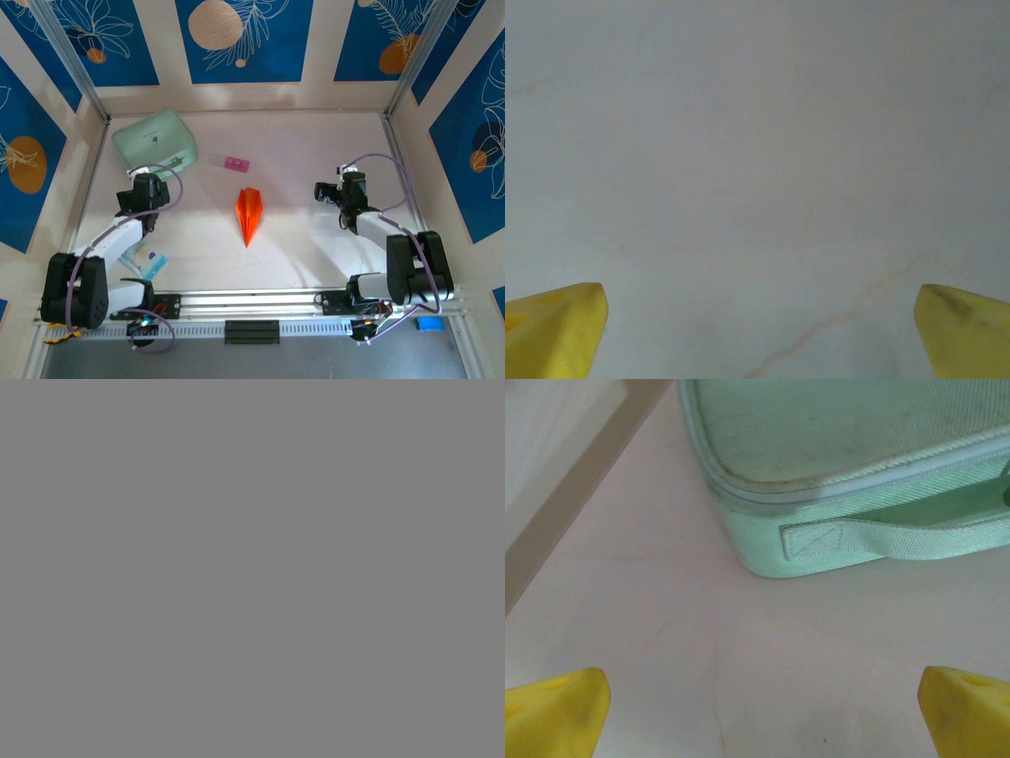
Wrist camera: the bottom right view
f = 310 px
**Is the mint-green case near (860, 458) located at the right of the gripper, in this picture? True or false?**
True

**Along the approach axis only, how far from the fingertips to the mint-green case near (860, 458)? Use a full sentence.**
The approach-axis offset between the TCP and the mint-green case near (860, 458) is 6.6 centimetres.

